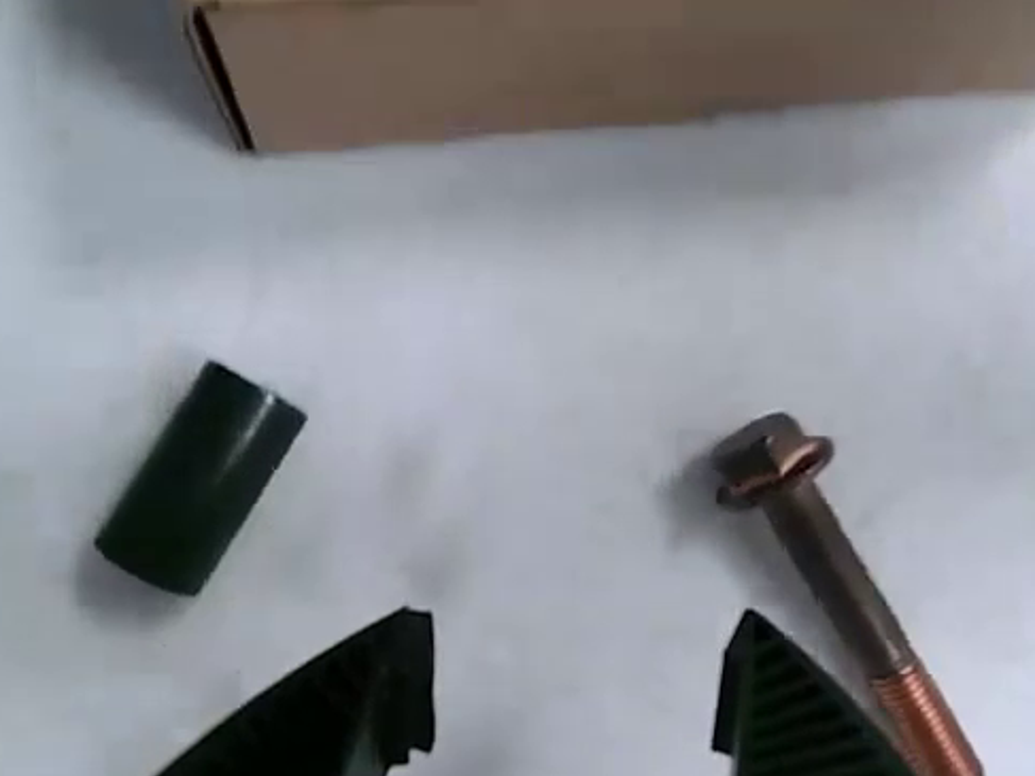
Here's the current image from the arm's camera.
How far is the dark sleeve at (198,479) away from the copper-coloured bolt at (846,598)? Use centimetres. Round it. 11 centimeters
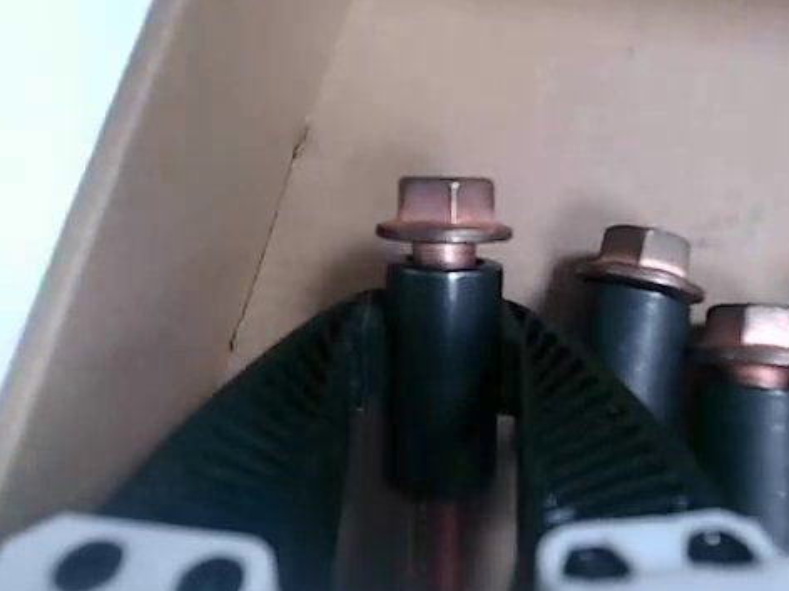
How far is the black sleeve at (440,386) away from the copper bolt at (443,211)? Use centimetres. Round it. 3 centimeters
